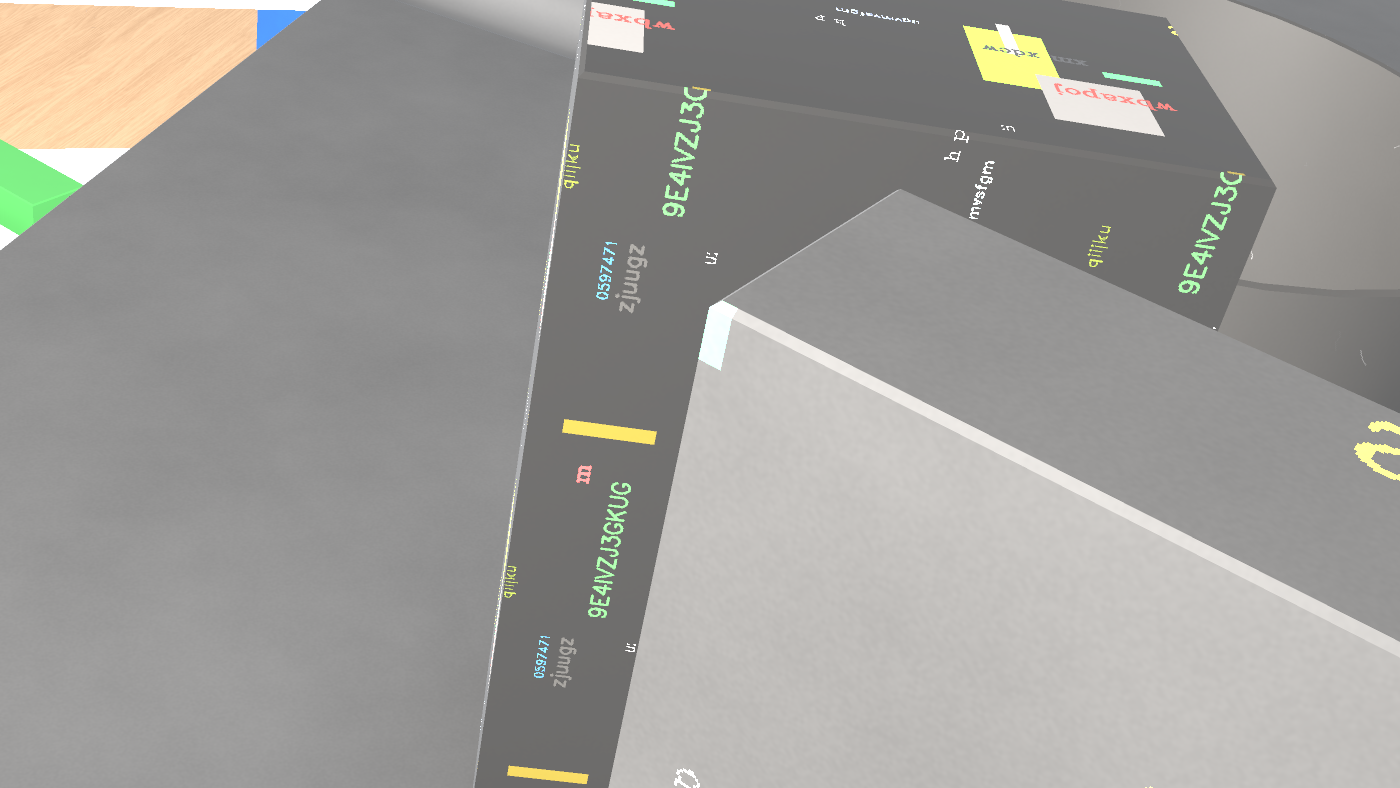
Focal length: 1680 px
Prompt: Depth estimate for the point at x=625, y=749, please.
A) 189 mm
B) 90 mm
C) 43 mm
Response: A

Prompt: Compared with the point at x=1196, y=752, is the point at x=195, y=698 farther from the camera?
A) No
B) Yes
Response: B

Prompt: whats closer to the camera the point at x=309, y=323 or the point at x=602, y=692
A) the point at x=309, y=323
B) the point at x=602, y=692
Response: B

